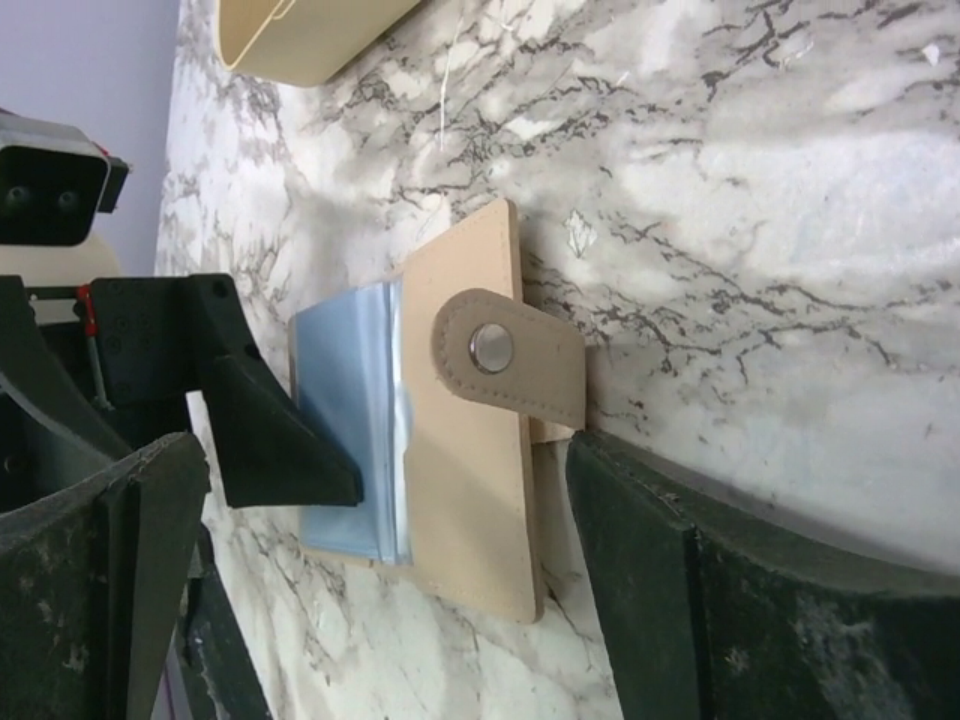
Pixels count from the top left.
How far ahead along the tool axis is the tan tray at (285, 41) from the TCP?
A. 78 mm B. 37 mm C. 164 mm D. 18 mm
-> C
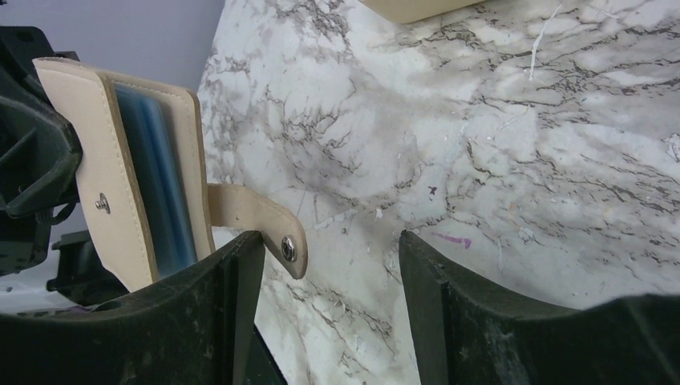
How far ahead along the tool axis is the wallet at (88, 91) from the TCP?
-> 20 mm.
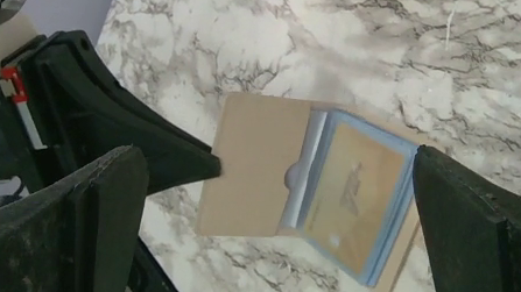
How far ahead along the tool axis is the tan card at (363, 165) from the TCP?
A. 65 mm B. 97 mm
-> B
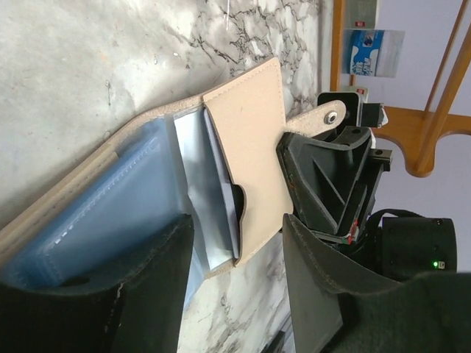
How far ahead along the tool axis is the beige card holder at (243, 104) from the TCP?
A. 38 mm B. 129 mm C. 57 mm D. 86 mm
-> A
